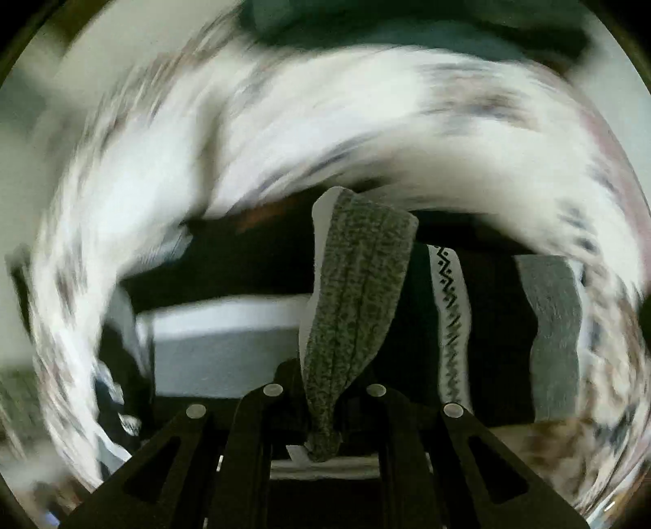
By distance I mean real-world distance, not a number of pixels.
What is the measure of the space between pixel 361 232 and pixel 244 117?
0.15 m

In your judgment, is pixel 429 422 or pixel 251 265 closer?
pixel 429 422

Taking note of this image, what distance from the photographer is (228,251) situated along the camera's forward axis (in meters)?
0.14

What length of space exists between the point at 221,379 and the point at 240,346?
0.080ft

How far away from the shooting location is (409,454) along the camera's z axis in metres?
0.05

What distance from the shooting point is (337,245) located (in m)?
0.08

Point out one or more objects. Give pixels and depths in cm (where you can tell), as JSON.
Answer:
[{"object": "grey speckled sock", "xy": [353, 294], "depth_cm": 7.7}, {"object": "white zigzag band", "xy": [450, 321]}]

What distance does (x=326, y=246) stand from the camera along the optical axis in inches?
3.08

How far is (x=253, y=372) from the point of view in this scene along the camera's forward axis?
0.396 feet

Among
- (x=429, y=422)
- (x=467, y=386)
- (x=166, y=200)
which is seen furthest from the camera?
(x=166, y=200)

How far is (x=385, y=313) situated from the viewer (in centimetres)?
7.7

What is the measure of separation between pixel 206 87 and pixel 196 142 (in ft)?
0.19

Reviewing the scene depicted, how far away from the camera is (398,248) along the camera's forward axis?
3.01 inches

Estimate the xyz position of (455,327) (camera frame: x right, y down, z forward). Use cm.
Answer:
(7.4, 3.0, 12.1)

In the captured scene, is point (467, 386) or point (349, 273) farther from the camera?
point (467, 386)

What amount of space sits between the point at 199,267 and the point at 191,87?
0.497ft

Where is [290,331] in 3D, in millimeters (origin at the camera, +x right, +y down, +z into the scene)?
(-16, 29, 122)

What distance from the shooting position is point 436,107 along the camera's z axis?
5.70 inches
